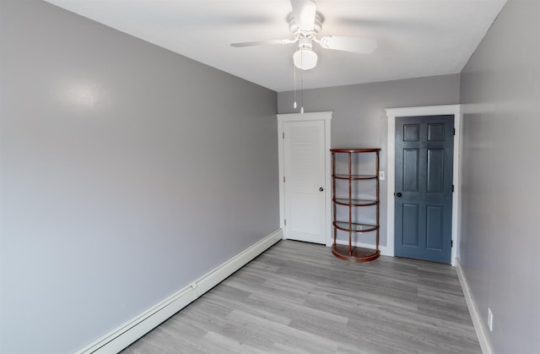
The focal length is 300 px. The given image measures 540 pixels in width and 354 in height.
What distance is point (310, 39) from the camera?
2.03 m

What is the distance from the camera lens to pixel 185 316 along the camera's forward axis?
2822 mm

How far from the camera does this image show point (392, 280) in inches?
137

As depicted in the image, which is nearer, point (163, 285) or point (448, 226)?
point (163, 285)

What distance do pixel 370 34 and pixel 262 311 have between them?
265 centimetres

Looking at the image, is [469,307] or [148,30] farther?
[469,307]

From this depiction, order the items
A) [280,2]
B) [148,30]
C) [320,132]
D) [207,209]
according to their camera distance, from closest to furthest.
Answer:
[280,2]
[148,30]
[207,209]
[320,132]

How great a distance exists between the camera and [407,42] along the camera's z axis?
8.46ft

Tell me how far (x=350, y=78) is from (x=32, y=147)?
3.47m

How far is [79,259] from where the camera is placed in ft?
6.89

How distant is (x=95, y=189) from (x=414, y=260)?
390cm

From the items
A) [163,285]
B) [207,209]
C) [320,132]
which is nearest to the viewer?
[163,285]

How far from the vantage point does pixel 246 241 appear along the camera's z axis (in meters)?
4.07

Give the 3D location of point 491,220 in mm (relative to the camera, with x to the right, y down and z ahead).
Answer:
(1608, 312, 2156)

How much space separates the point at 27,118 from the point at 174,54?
4.65 feet

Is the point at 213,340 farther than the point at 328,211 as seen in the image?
No

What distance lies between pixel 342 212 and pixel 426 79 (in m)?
2.13

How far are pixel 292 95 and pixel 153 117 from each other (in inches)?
103

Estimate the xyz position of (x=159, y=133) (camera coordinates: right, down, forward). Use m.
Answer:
(-1.00, -0.40, 2.70)

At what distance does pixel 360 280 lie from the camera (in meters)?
3.49

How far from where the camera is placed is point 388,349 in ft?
7.65

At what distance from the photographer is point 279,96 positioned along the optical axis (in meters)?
4.84

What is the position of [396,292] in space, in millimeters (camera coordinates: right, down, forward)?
(1365, 1243, 3193)
